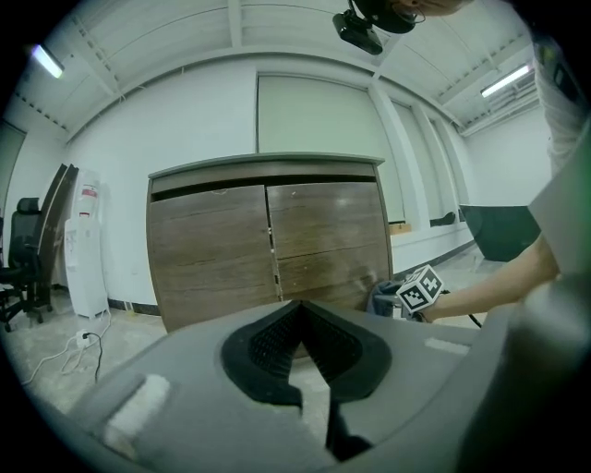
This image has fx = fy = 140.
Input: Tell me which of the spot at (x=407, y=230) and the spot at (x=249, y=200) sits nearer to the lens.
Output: That's the spot at (x=249, y=200).
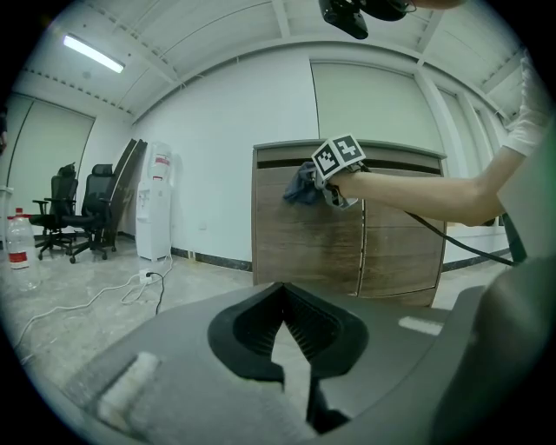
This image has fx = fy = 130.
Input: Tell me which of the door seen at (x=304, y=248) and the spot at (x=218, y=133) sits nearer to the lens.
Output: That's the door seen at (x=304, y=248).
